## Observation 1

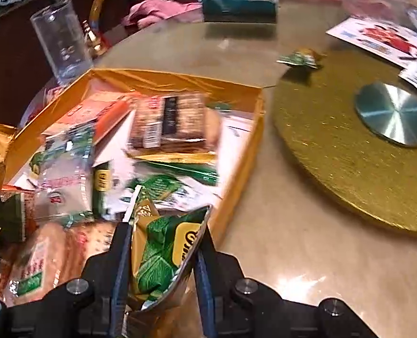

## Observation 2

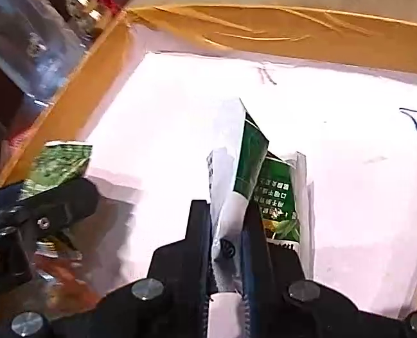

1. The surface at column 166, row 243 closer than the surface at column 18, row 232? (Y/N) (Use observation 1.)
Y
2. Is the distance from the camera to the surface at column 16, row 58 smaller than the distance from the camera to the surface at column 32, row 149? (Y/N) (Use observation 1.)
N
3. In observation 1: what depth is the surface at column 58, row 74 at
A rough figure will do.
The z-distance from the camera to the surface at column 58, row 74 is 45 cm.
